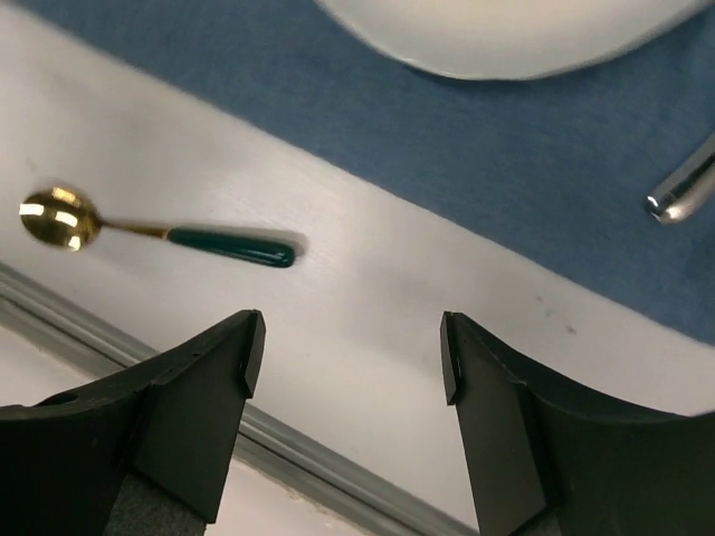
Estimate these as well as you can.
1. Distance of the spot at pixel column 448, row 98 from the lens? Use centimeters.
approx. 22.0 cm
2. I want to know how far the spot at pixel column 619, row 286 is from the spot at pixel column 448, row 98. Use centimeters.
approx. 13.6 cm
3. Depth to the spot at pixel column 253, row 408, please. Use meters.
approx. 0.315 m
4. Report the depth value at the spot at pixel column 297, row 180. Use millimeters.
approx. 253 mm
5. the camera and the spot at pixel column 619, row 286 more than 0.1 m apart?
yes
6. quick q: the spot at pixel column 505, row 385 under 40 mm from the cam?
no
